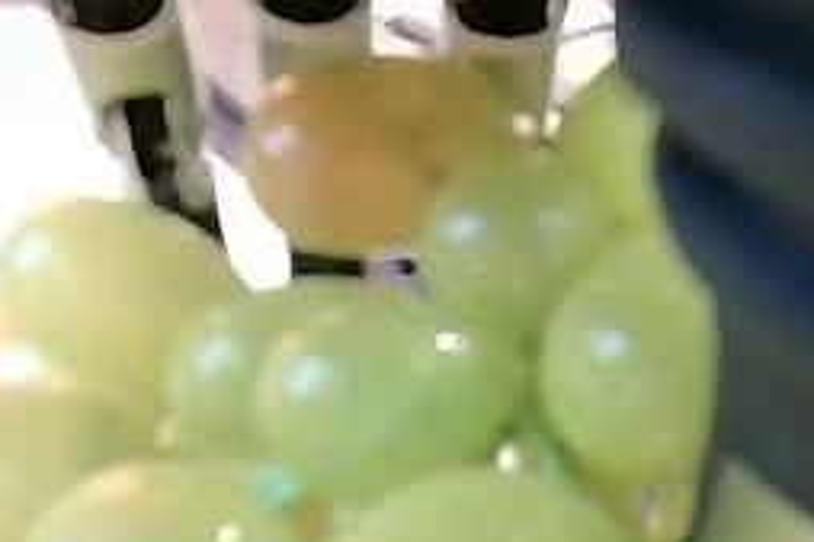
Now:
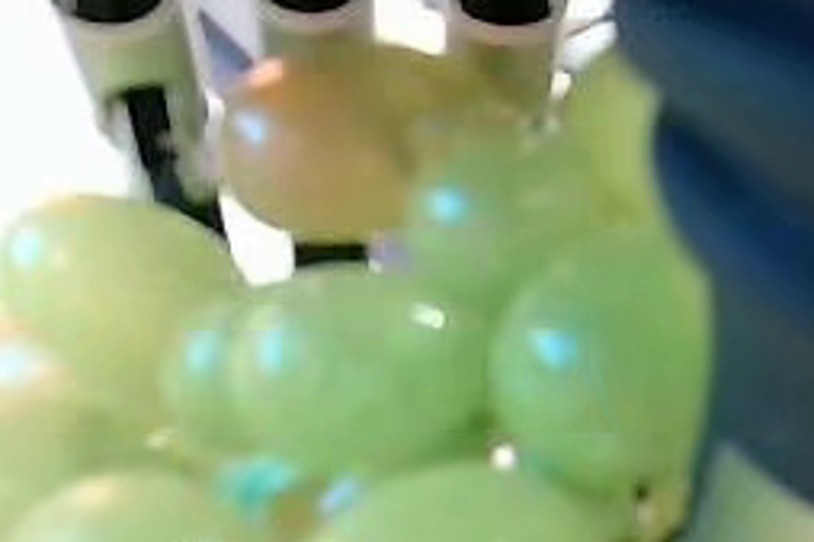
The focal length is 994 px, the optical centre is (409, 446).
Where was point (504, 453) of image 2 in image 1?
hidden
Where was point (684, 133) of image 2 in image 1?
on the gripper
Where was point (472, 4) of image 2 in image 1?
on the gripper
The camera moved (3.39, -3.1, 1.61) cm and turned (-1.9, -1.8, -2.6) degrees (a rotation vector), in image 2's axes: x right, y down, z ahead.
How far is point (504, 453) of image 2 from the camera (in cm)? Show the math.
In image 1: hidden, so can't triangulate
Depth ≈ 9.3 cm
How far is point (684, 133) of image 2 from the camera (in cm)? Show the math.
In image 1: it moves with the camera, so can't triangulate
Depth ≈ 6.5 cm
